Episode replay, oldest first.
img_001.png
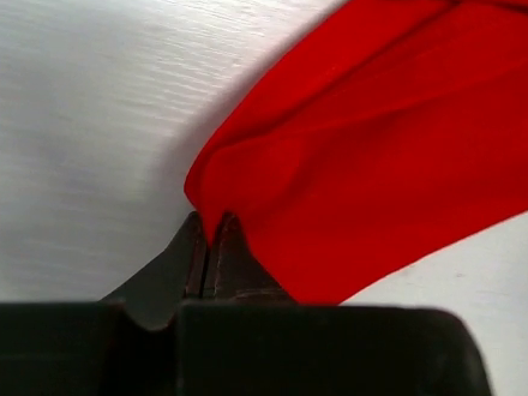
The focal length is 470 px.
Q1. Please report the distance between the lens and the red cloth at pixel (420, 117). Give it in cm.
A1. I'd say 14.6 cm.

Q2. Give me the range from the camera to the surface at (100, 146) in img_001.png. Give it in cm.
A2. 13.2 cm.

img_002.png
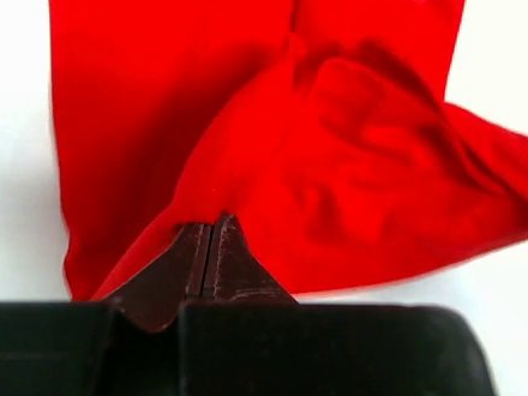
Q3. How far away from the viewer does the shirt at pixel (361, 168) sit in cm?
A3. 24.9 cm from the camera.

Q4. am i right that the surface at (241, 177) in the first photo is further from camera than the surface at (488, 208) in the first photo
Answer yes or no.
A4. no

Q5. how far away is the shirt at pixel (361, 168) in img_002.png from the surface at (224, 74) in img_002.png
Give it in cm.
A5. About 8.6 cm.

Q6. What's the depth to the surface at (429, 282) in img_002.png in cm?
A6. That's 35.9 cm.

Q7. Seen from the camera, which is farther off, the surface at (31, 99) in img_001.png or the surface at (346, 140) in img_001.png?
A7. the surface at (346, 140) in img_001.png

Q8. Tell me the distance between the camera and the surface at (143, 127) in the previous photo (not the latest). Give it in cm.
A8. Roughly 13.4 cm from the viewpoint.

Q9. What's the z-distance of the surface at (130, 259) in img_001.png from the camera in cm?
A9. I'd estimate 15.1 cm.

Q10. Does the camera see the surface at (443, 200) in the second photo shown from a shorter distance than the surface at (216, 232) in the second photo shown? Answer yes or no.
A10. no

